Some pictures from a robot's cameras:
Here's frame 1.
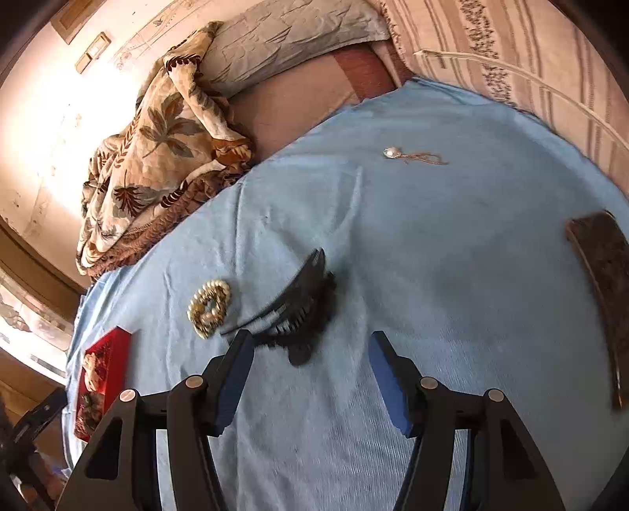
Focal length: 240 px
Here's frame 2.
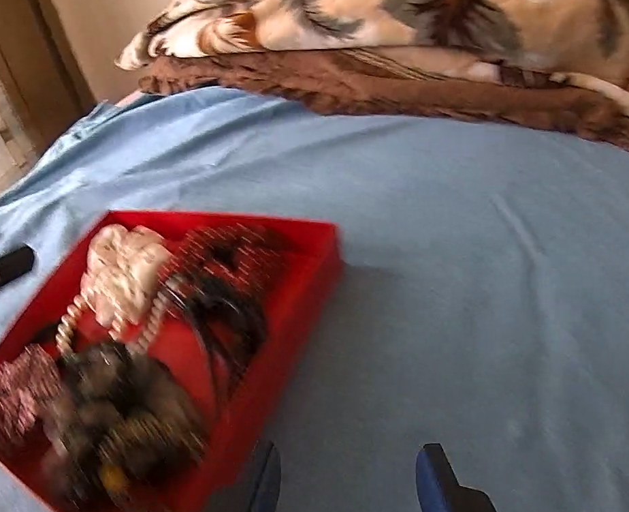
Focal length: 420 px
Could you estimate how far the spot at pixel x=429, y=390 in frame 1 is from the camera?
2.7 inches
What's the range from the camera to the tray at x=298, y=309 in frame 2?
9.3 inches
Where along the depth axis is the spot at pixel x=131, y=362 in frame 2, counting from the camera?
8.3 inches
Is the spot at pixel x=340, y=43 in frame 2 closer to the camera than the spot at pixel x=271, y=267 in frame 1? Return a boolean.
False
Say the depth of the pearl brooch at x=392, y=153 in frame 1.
10.2 inches
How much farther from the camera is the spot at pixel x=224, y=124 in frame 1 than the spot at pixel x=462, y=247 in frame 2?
3.3 inches
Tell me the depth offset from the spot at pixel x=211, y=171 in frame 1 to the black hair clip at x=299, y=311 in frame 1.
-10.6 inches
